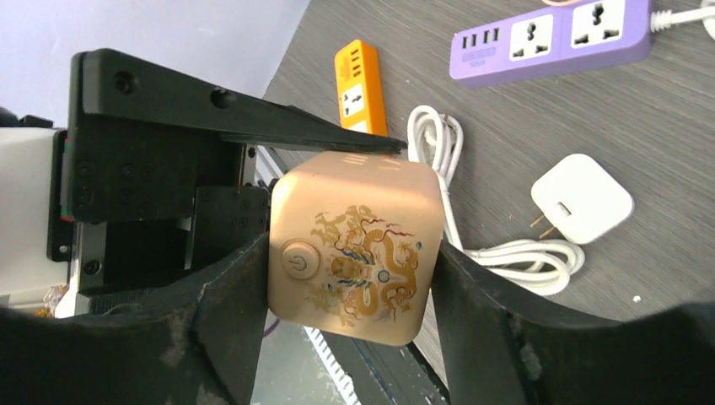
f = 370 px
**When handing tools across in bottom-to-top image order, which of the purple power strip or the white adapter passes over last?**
The purple power strip.

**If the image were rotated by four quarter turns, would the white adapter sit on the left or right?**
Right.

